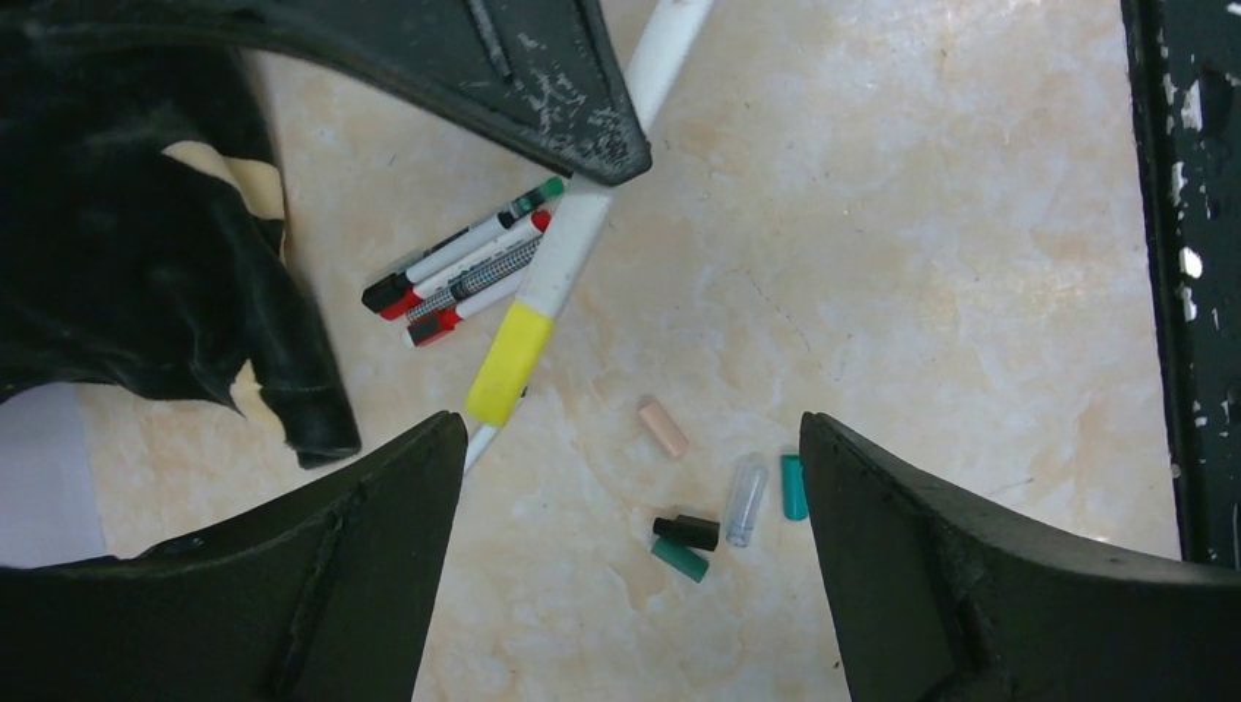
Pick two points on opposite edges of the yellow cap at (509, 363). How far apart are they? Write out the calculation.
Physical size ≈ 3.0 cm
Edge pixels: (482, 422), (534, 312)
Size in the image = √((534 - 482)² + (422 - 312)²) = 122 px
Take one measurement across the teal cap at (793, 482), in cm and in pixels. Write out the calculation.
Physical size ≈ 3.2 cm
Edge pixels: (792, 455), (796, 519)
Size in the image = √((796 - 792)² + (519 - 455)²) = 64 px
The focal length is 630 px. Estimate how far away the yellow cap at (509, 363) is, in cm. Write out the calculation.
Distance = focal length × physical size / size in the image = 630 × 3.0 / 122 = 15.5 cm
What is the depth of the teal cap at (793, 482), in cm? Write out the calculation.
Distance = focal length × physical size / size in the image = 630 × 3.2 / 64 = 31.5 cm
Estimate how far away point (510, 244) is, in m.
0.342
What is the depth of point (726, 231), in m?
0.311
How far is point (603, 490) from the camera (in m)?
0.348
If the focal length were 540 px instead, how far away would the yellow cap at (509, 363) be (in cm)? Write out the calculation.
Distance = focal length × physical size / size in the image = 540 × 3.0 / 122 = 13.3 cm
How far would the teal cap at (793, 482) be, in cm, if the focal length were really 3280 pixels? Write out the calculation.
Distance = focal length × physical size / size in the image = 3280 × 3.2 / 64 = 164.0 cm
